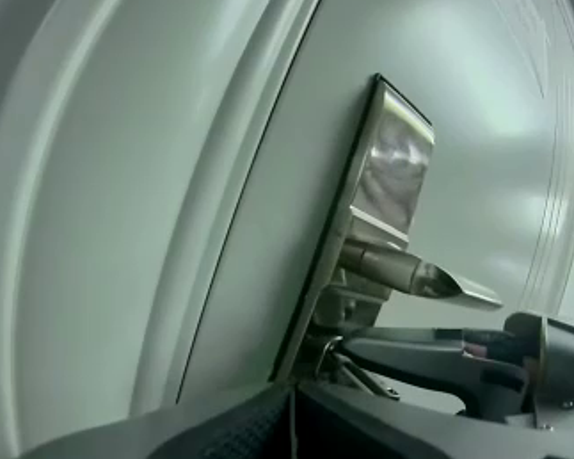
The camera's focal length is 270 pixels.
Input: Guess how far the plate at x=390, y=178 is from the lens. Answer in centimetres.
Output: 18.3
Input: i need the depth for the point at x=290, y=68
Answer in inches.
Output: 5.9
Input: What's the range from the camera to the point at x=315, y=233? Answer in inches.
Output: 6.7
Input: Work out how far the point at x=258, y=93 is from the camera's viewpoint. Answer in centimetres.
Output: 14.1
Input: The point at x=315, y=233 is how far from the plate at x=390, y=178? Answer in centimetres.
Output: 6.8
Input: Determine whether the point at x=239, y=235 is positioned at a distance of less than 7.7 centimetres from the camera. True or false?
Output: False
